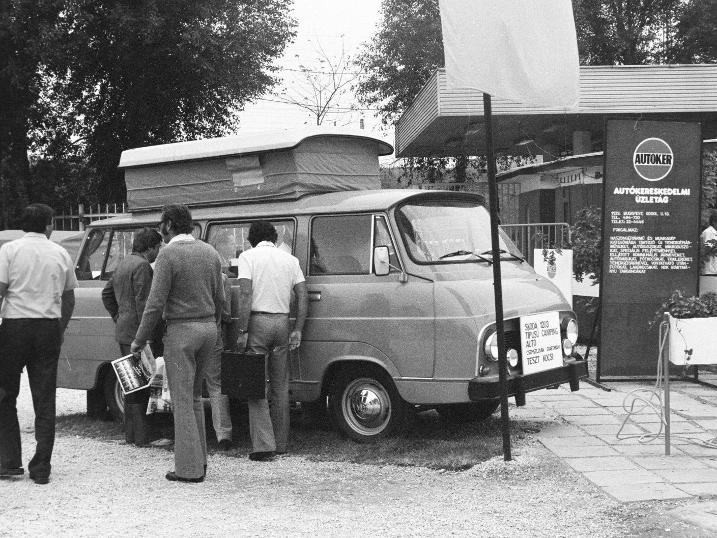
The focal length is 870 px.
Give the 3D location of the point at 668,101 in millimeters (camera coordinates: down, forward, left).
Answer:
(-3348, 17309, -6178)

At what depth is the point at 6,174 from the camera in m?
23.8

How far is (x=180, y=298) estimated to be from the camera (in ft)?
20.3

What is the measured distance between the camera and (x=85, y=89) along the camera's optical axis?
2527 cm

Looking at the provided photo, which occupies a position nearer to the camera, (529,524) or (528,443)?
(529,524)

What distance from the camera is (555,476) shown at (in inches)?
234

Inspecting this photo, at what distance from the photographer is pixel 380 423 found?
7119 mm

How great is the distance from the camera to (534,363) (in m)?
6.94

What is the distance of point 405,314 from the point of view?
22.3 ft

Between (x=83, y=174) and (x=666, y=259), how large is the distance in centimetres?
1990

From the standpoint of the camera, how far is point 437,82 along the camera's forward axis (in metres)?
17.2

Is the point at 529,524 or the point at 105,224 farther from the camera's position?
the point at 105,224

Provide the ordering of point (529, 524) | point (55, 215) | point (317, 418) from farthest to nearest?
point (55, 215) > point (317, 418) > point (529, 524)

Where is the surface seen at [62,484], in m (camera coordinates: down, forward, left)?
(1.53, 6.25, 2.11)

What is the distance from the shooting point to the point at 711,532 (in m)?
4.66

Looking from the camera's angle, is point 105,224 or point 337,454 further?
point 105,224

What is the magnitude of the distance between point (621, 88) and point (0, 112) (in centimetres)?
1612

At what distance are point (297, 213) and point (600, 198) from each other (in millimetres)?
8616

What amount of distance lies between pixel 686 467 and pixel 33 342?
184 inches

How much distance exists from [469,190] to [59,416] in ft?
44.5

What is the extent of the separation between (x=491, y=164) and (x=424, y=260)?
1077 mm

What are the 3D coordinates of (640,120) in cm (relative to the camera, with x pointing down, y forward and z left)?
(-164, 961, -312)

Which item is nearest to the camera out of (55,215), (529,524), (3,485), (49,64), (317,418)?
(529,524)
